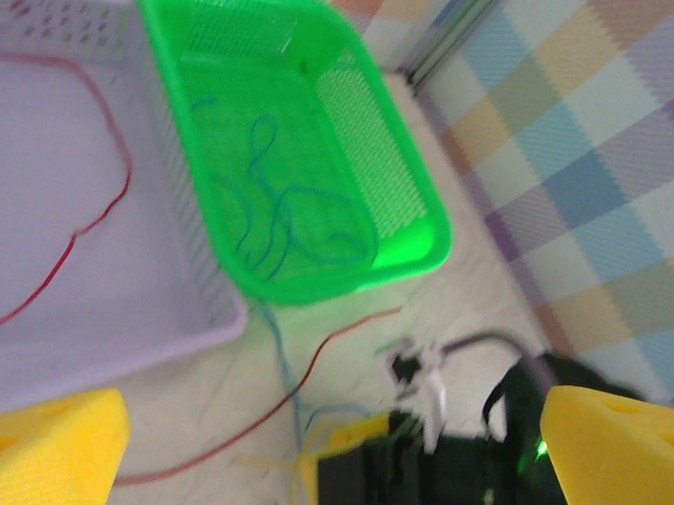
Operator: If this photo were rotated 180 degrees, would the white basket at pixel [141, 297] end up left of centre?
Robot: no
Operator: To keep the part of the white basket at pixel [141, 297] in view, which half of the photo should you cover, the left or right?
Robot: right
